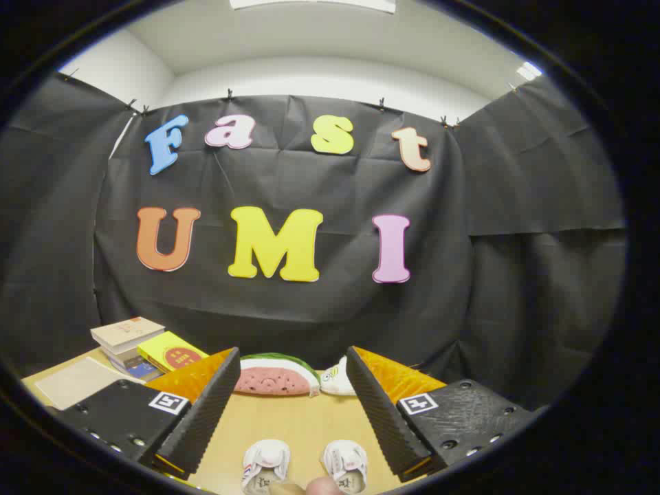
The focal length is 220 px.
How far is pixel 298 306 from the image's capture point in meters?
0.805

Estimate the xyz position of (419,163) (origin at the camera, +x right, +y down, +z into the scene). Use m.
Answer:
(0.453, -0.465, 0.952)

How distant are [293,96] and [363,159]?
1.775 ft

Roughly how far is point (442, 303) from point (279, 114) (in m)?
1.263

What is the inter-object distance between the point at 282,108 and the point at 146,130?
810mm

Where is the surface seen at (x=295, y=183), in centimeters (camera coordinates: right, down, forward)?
(-13.0, -29.2, 84.6)

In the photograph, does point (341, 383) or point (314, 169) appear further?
point (314, 169)

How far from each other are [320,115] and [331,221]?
0.617m

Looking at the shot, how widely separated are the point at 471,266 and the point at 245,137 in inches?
49.80

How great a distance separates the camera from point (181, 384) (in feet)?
0.235

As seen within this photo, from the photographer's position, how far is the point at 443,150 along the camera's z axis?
96.5 centimetres

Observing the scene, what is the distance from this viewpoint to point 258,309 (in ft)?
2.556

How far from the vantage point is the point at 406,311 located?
2.876 ft

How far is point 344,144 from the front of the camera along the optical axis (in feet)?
2.952

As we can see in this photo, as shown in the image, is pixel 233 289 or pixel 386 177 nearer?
pixel 233 289

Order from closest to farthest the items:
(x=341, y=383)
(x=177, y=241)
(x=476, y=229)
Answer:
1. (x=341, y=383)
2. (x=177, y=241)
3. (x=476, y=229)

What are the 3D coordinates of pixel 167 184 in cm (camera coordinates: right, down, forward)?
(-73.2, -34.3, 77.4)

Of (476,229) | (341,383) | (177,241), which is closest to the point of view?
(341,383)

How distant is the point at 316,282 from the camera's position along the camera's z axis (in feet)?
2.718

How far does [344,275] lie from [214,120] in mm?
1051

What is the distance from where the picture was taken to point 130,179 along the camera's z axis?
0.718 metres

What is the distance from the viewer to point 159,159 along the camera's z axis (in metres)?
0.763
